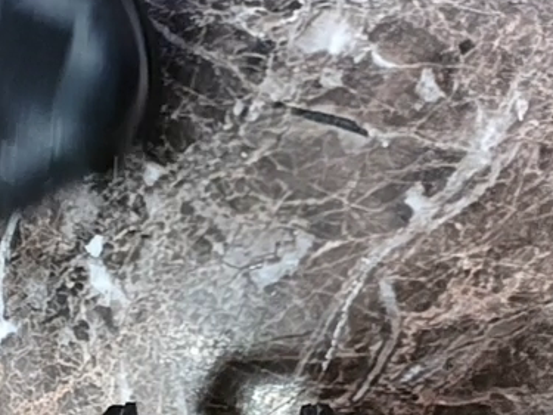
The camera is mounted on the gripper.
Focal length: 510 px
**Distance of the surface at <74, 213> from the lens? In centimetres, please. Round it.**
Approximately 12 cm

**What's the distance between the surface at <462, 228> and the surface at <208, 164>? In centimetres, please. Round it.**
Approximately 6 cm

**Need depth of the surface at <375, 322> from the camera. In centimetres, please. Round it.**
Approximately 10 cm

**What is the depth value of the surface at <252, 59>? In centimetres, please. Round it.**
Approximately 11 cm

